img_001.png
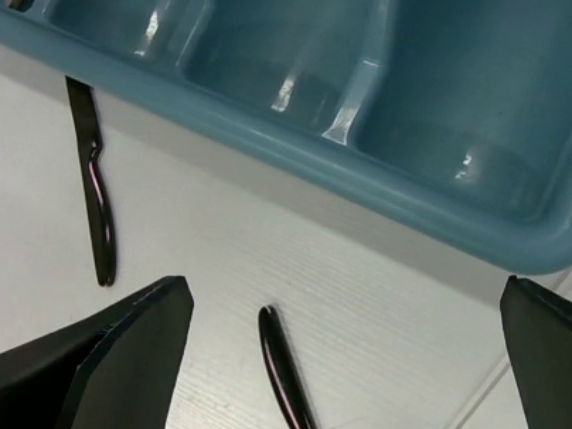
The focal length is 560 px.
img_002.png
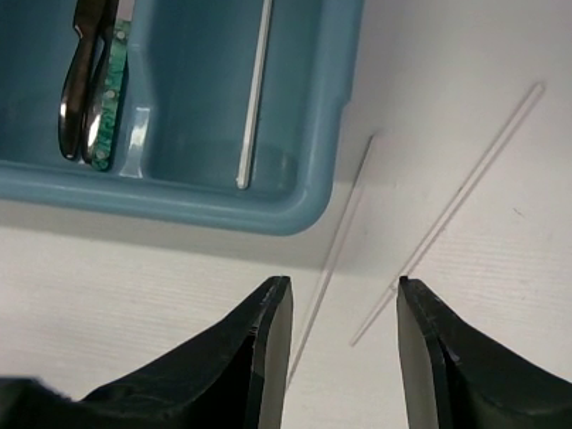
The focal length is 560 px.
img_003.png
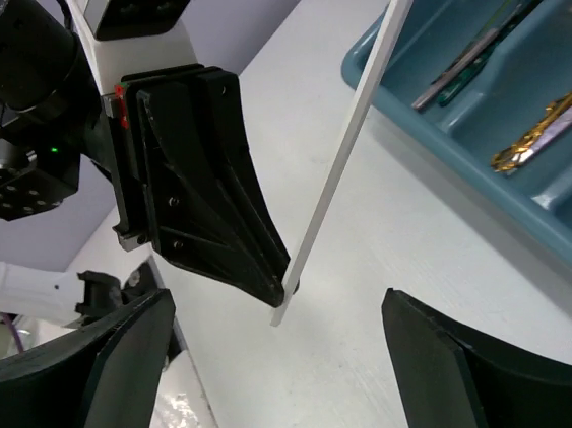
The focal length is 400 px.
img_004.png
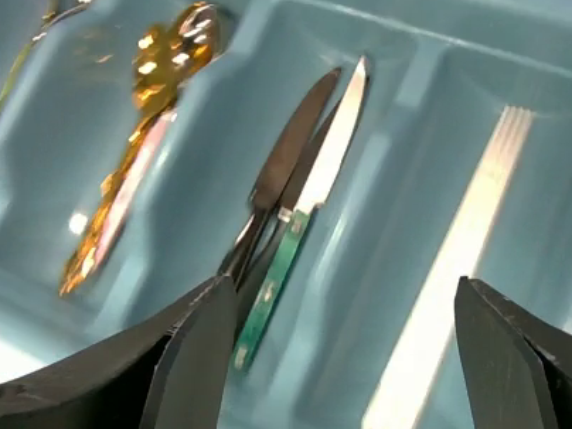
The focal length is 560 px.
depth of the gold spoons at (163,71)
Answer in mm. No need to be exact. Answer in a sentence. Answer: That's 416 mm.
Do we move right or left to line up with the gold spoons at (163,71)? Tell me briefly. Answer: Left, judging by the image.
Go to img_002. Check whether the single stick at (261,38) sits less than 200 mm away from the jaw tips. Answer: No.
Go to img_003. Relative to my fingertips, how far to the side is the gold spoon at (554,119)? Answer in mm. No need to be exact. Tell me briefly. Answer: Something like 261 mm right.
